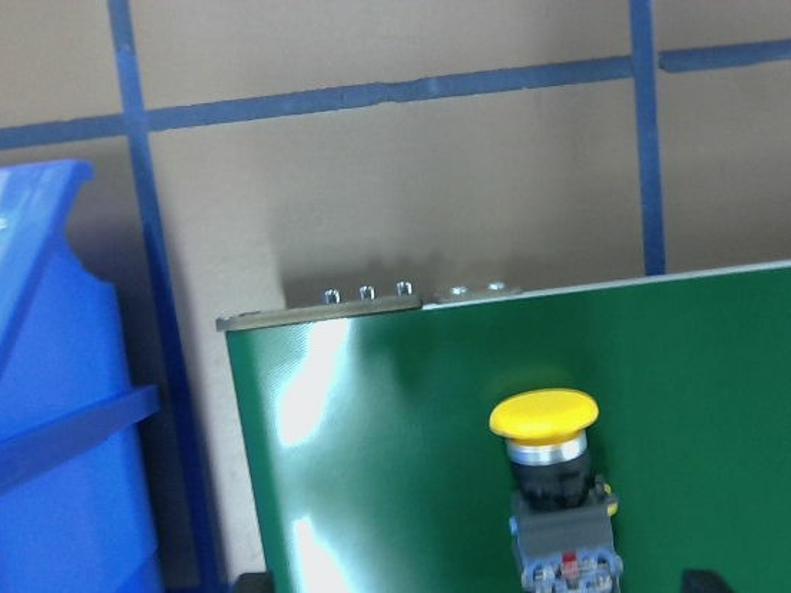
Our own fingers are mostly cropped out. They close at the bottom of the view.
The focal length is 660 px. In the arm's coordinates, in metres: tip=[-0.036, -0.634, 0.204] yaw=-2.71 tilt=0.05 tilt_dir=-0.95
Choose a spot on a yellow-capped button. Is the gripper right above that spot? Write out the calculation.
Yellow-capped button: at (545, 416)
Spot straight below the gripper: (467, 471)
Offset right in the picture: about 0.029 m
Offset up in the picture: about 0.024 m
Picture right, in the arm's axes = (cos(yaw), sin(yaw)) = (cos(-2.71), sin(-2.71)) = (-0.908, -0.418)
Picture up, in the arm's axes = (-sin(yaw), cos(yaw)) = (0.418, -0.908)
Move = offset right * picture right + offset up * picture up = 0.029 * (-0.908, -0.418) + 0.024 * (0.418, -0.908) = (-0.016, -0.034) m
New position = tip + move = (-0.036, -0.634) + (-0.016, -0.034) = (-0.052, -0.668) m
Distance to move = sqrt((-0.016)^2 + (-0.034)^2) = 0.038 m
Lined up (within 0.02 m)? 0.038 >= 0.02, so no
